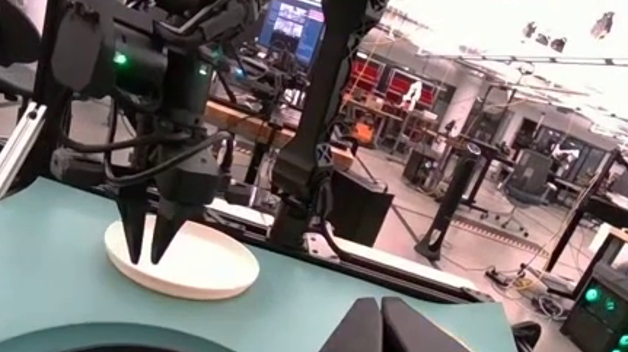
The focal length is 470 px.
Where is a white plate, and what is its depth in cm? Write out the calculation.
Pixel: (206, 269)
Endpoints: (107, 247), (258, 271)
Size in the image = sqrt((258 - 107)^2 + (271 - 247)^2) = 153 px
Physical size ≈ 17.5 cm
Distance = focal length * physical size / size in the image = 470 * 17.5 / 153 = 53.8 cm
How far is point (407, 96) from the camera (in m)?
5.06
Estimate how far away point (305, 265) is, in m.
0.71
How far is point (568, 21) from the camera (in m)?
4.56
